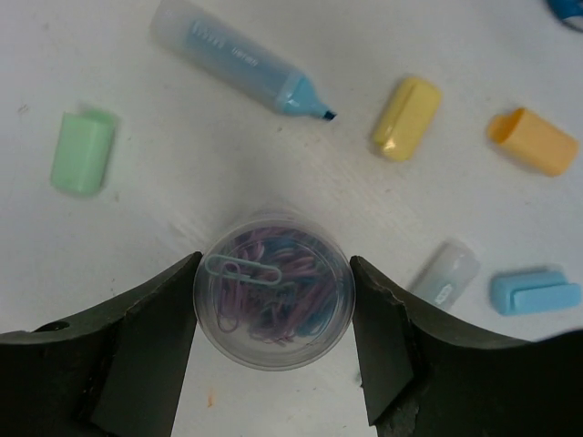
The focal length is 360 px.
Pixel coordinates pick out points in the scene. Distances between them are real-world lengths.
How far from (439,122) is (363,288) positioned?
13.0 centimetres

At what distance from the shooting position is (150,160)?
0.198 meters

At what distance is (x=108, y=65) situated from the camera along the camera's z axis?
188mm

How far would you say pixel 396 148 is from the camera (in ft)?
0.617

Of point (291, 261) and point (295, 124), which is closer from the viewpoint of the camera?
point (291, 261)

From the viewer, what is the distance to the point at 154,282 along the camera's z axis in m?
0.110

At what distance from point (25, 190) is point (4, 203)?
0.014 meters

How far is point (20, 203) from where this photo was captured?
19.8 cm

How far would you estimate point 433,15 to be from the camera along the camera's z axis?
192mm

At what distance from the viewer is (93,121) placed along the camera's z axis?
17.7 cm

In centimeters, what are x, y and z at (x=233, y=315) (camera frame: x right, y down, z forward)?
(-2.2, 3.4, 13.2)

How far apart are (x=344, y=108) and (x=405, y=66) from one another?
1.61 inches

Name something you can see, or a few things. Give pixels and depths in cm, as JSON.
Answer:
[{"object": "blue stick", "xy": [237, 56], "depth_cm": 17.9}]

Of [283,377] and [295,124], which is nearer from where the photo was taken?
[295,124]

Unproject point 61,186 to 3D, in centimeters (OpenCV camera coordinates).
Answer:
(-11.8, -1.9, 18.1)

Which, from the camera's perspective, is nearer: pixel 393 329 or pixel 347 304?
pixel 393 329

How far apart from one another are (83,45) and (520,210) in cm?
26.4

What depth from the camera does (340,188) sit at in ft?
0.675
